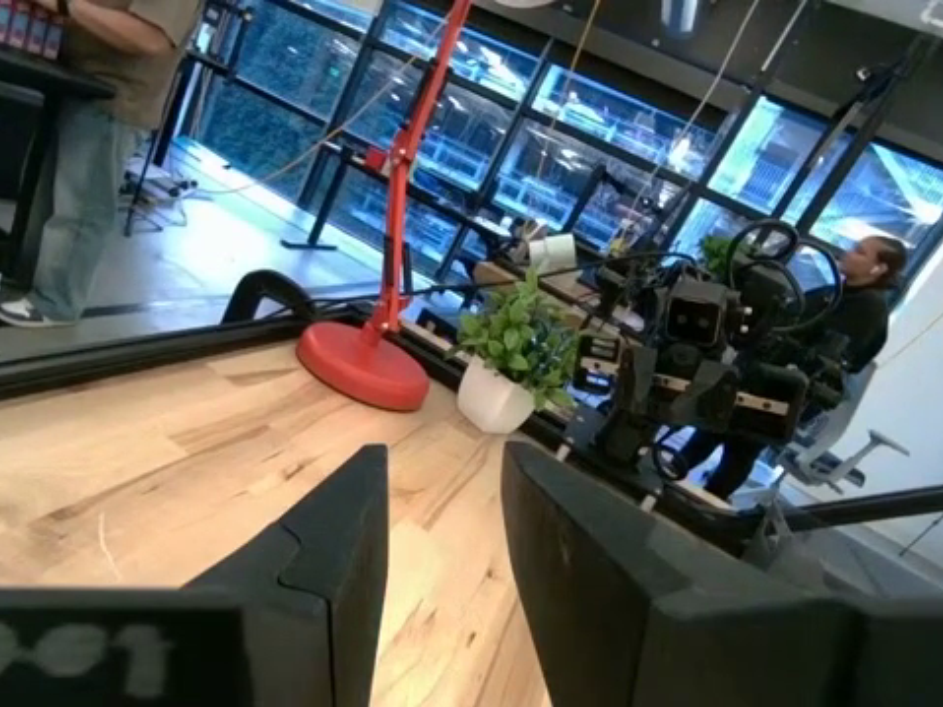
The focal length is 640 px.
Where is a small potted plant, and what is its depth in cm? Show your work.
Position in the image: (518, 341)
Endpoints: (460, 393), (570, 327)
Apparent size = sqrt((570 - 460)^2 + (393 - 327)^2) = 128 px
Actual size ≈ 13.9 cm
Distance = focal length * actual size / apparent size = 640 * 13.9 / 128 = 69.5 cm
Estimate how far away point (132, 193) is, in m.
4.057
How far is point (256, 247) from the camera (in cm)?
450.5
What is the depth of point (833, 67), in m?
3.990
